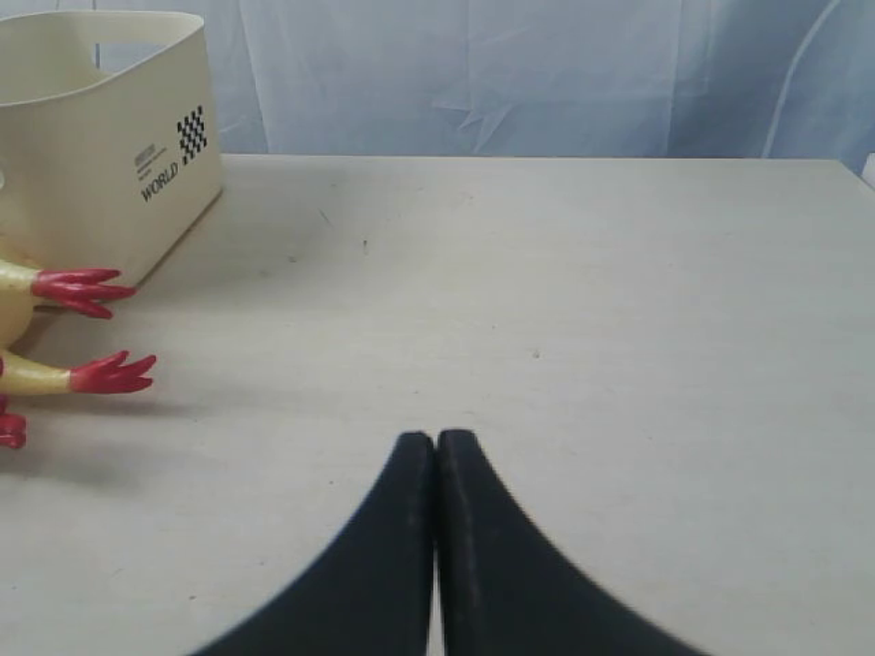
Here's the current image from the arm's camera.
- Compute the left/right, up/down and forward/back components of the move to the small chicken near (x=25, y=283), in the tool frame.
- 0.206 m to the left; 0.039 m down; 0.226 m forward
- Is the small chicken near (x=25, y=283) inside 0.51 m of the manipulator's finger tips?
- Yep
